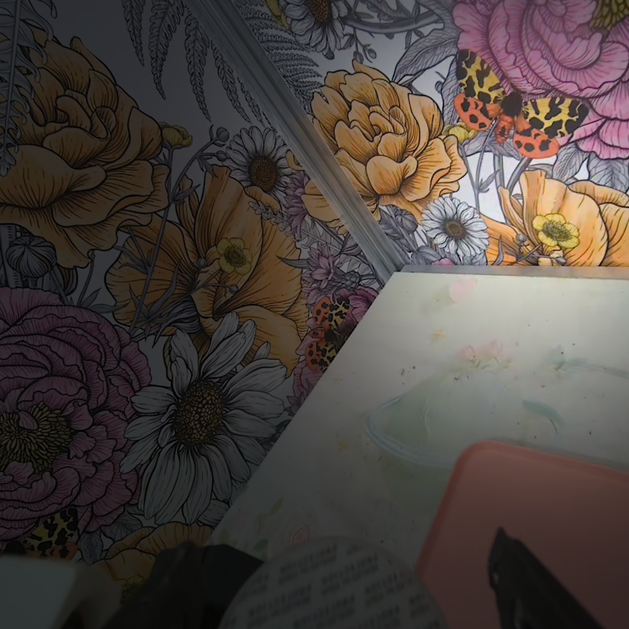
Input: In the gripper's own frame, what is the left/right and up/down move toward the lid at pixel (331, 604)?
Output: left: 0.4 cm, then down: 0.2 cm
